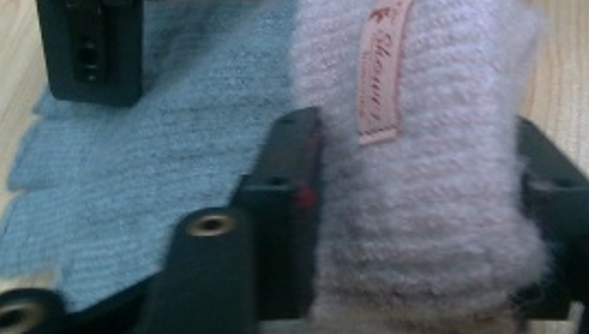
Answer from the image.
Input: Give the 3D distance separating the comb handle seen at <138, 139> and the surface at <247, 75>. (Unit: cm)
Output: not in view
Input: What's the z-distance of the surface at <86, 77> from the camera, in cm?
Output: 13.3 cm
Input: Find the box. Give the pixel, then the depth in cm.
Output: not visible
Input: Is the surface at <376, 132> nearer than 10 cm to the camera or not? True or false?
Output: true
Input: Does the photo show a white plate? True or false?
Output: false
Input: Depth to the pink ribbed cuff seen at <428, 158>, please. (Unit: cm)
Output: 7.9 cm
